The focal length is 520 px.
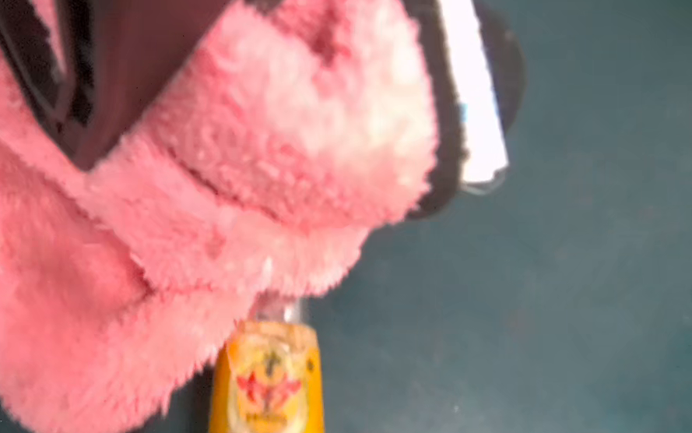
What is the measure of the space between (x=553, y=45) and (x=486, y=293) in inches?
2.84

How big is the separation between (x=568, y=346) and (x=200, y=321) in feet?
0.270

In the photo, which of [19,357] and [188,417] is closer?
[19,357]

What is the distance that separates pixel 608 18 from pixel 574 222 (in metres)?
0.063

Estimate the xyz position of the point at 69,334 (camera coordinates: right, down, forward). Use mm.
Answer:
(-47, 19, 81)

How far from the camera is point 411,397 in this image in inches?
4.34

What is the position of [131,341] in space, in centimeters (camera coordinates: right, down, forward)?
(-3.6, 2.0, 8.2)

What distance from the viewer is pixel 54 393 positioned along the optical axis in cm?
8.0

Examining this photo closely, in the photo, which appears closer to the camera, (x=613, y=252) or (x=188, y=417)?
(x=188, y=417)

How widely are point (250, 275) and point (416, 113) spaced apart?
3.3 cm

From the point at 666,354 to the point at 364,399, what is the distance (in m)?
0.068

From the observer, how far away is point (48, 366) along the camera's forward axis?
0.262ft

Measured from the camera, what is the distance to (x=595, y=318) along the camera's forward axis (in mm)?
126

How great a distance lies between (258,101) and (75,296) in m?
0.049

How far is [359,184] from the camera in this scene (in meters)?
0.069

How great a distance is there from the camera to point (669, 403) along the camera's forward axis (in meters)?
0.122

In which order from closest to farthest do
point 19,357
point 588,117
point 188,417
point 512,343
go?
point 19,357 → point 188,417 → point 512,343 → point 588,117

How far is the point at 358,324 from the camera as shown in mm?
114

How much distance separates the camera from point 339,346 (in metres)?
0.111

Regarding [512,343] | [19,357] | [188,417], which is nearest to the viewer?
[19,357]

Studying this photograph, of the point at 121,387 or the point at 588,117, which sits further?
the point at 588,117

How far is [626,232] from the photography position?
13.6 centimetres

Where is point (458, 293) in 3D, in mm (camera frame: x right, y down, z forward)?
(24, 16, 122)
